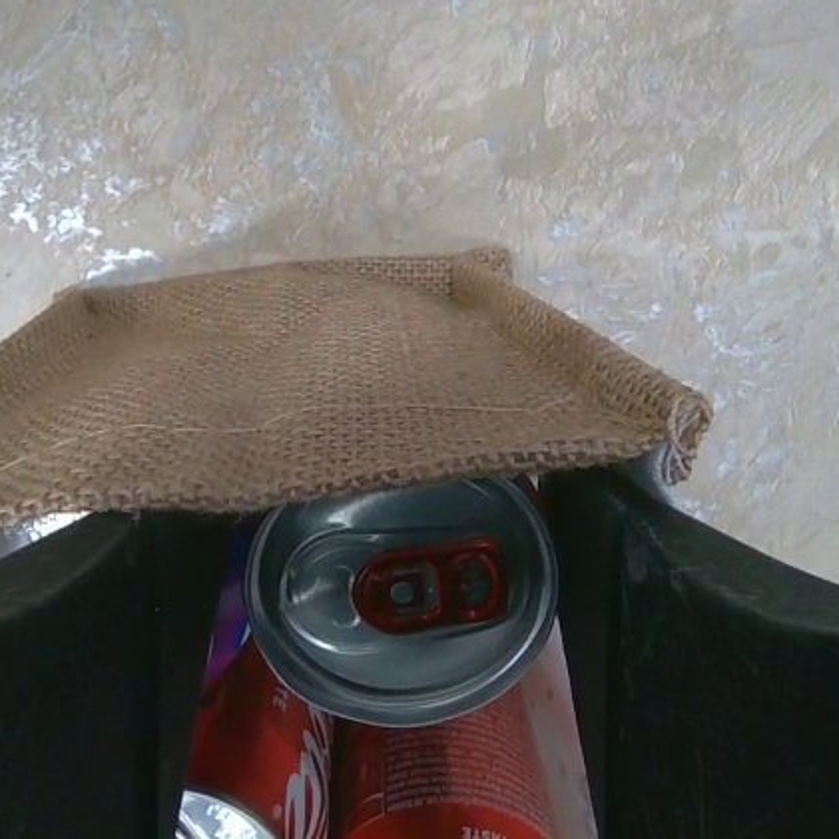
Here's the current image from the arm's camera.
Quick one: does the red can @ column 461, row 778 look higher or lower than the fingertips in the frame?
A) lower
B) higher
A
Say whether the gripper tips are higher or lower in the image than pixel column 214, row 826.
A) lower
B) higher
B
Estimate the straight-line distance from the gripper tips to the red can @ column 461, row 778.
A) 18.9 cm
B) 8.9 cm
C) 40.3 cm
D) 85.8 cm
B
